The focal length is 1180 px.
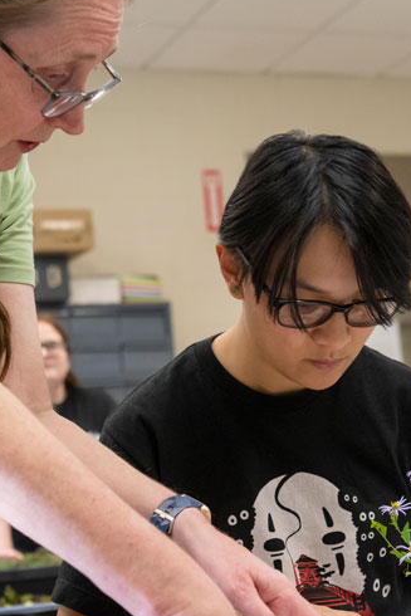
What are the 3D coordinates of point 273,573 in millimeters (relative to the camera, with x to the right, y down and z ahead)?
(52, 204, 895)

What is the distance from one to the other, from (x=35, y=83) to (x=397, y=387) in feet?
2.21

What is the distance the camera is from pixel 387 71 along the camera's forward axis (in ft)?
20.1

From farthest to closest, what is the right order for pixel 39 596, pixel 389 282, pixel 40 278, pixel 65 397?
pixel 40 278 → pixel 65 397 → pixel 39 596 → pixel 389 282

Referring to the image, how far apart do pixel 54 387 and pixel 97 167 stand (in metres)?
2.06

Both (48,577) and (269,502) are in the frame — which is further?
(48,577)

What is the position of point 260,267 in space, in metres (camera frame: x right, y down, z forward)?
(0.06, -0.05, 1.38)

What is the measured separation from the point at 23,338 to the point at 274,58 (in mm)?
4732

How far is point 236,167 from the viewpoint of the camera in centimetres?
594

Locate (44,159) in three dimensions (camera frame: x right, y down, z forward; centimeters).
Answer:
(-76, -70, 566)

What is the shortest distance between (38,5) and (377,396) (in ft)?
2.27

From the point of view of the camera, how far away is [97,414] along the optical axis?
155 inches

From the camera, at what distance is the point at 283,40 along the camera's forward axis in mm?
5587

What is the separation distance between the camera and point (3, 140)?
3.68 ft

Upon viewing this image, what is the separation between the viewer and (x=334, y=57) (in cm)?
586

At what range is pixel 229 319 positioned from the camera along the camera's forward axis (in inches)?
227

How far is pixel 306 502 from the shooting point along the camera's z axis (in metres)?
1.37

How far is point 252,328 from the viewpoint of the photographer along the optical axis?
1.43 m

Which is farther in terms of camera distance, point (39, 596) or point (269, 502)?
point (39, 596)

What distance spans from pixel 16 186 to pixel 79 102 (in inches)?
11.3

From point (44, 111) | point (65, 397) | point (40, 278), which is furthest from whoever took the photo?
point (40, 278)

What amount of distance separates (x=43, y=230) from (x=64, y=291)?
0.29m

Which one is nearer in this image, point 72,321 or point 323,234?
point 323,234
